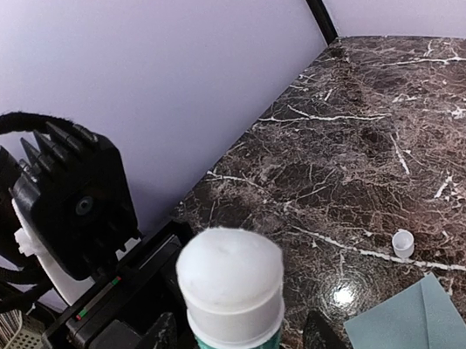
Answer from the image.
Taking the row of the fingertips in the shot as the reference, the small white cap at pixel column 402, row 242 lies above it.
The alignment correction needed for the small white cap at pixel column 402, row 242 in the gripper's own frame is 0.174 meters right and 0.100 meters down.
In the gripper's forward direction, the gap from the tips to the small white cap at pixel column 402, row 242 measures 0.161 meters.
